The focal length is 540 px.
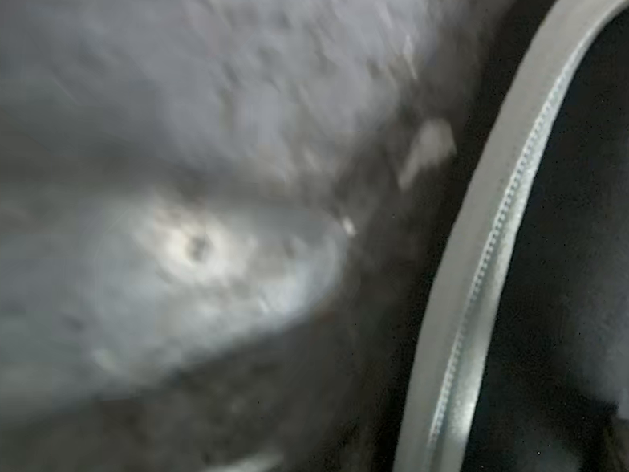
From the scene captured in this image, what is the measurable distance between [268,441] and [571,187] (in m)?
0.060

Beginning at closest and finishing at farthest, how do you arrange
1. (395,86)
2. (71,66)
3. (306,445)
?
(71,66) → (395,86) → (306,445)

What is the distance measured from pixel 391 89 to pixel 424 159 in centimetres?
1.5

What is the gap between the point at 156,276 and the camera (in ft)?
0.240

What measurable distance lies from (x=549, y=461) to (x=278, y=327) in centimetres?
4.8

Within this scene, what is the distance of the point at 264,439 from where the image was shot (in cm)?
9.4

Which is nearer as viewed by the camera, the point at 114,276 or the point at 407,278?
the point at 114,276

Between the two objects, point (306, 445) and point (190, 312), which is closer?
point (190, 312)

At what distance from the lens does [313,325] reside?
9.0 centimetres

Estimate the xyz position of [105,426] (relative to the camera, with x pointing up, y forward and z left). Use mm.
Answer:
(-20, 78, 22)

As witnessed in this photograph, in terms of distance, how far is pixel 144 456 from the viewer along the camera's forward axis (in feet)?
0.273

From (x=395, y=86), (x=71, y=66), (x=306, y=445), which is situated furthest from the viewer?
(x=306, y=445)

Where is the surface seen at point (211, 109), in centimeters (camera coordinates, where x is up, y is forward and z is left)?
(1.4, 6.8, 1.1)

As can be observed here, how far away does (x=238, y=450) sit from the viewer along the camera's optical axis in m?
0.092

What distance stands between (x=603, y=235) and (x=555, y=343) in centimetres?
1.8

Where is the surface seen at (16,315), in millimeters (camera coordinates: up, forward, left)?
(-7, 67, 28)

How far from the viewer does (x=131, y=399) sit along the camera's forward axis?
3.09 inches

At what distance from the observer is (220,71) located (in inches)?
2.62

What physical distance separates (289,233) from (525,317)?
3.8 centimetres

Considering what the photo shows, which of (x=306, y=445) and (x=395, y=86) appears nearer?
(x=395, y=86)

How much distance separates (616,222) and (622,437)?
0.032 m

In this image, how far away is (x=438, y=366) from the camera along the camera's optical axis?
0.271ft

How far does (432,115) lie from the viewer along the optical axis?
8.6 centimetres
